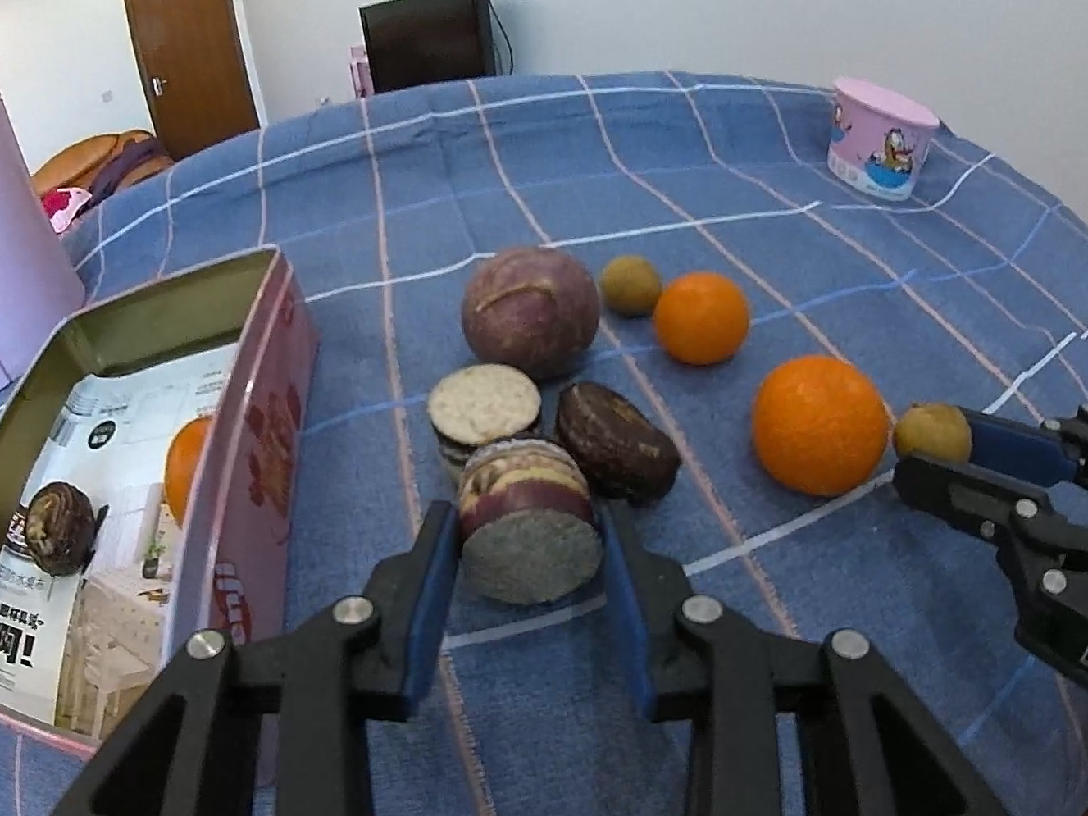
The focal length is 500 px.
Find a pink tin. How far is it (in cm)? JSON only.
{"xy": [248, 452], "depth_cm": 12.8}
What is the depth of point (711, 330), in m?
0.17
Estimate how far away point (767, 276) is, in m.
0.23
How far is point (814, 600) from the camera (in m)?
0.11
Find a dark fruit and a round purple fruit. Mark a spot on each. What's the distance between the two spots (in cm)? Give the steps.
Dark fruit: pixel (616, 441), depth: about 12.9 cm
Round purple fruit: pixel (530, 312), depth: about 15.7 cm
Offset across the image: about 4.4 cm
Depth offset = 15.7 - 12.9 = 2.8 cm
Distance = sqrt(offset across the image^2 + depth offset^2) = sqrt(4.4^2 + 2.8^2) = 5.2 cm
